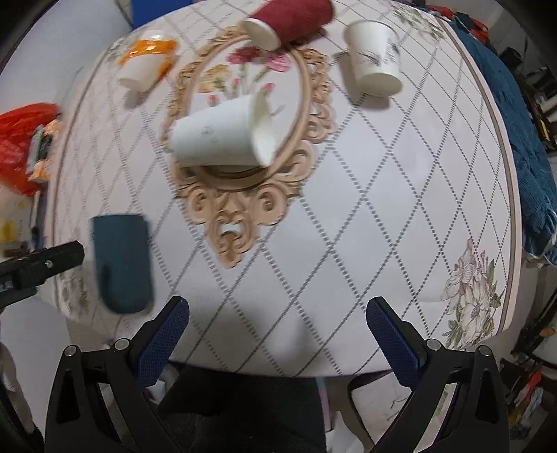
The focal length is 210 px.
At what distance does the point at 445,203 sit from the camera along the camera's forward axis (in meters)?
0.19

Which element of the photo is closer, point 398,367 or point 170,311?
point 398,367

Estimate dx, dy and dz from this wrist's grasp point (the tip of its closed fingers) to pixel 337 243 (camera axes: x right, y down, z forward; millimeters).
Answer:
(58, -30, 73)

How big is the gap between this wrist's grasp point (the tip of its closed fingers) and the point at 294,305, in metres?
0.09

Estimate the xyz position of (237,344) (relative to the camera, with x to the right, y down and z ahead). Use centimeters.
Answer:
(-4.2, 11.8, 21.2)

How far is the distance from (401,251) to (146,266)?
0.28m

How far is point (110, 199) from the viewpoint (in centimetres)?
23.2

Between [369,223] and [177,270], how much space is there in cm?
20.9

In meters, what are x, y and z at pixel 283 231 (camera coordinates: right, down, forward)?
(0.007, -0.004, 0.208)

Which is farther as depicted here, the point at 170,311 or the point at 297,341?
the point at 297,341

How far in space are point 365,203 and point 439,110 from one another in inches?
7.43

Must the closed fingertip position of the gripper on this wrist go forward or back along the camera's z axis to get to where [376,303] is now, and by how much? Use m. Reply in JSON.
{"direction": "back", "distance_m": 0.031}

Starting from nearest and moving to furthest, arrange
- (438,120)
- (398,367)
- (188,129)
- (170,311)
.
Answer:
1. (398,367)
2. (170,311)
3. (188,129)
4. (438,120)

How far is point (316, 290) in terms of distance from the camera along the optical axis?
0.20m

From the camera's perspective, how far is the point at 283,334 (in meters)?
0.21

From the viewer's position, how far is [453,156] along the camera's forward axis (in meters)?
0.19

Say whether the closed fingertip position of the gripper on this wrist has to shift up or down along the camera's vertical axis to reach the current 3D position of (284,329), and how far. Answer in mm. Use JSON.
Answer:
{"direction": "down", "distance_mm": 59}

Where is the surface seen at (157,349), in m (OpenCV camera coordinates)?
(-0.051, 0.048, 0.072)

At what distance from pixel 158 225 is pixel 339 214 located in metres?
0.20

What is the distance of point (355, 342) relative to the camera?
19.9 centimetres

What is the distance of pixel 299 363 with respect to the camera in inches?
8.05

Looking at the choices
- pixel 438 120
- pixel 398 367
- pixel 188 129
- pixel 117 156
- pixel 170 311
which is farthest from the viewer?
pixel 117 156

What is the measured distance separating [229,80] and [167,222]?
0.632 feet

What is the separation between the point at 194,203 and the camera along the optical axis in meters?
0.22

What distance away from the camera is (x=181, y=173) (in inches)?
8.65

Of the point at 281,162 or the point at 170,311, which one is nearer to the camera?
the point at 170,311

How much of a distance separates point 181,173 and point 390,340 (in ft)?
0.80
